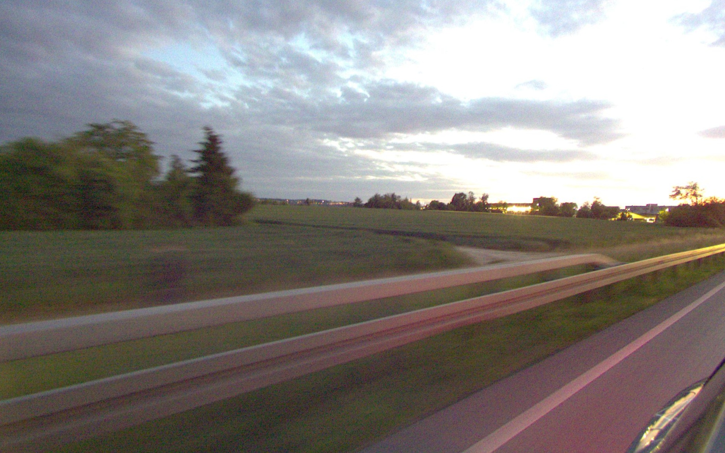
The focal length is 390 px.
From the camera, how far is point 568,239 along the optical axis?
29468 mm

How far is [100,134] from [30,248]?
1417 inches

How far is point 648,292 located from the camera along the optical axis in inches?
343

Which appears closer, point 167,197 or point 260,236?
point 260,236

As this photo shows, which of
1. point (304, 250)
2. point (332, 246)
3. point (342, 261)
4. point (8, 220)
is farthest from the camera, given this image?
point (8, 220)

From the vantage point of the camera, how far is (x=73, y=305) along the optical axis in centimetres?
900

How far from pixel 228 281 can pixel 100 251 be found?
6.09 m

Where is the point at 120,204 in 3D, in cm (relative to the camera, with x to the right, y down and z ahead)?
(-1835, -163, 2918)

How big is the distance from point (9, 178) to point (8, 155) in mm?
1754

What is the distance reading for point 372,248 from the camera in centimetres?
1809

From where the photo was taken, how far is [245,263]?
13254 millimetres

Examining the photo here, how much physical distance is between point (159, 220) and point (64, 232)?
8926 mm

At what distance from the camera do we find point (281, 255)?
14737mm

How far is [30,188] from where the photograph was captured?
2607 centimetres

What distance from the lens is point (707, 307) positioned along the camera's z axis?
23.4ft

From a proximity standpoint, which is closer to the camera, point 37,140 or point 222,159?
point 37,140

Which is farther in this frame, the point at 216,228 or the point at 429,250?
the point at 216,228

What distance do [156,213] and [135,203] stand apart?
1.85 metres

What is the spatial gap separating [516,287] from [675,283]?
14.0 feet

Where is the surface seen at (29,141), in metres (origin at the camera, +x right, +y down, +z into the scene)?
(-23.37, -5.74, 26.87)

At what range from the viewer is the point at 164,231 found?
1109 inches

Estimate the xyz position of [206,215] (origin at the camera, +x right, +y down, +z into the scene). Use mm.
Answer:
(-14083, -910, 35029)

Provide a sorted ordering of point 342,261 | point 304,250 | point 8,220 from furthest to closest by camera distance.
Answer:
1. point 8,220
2. point 304,250
3. point 342,261
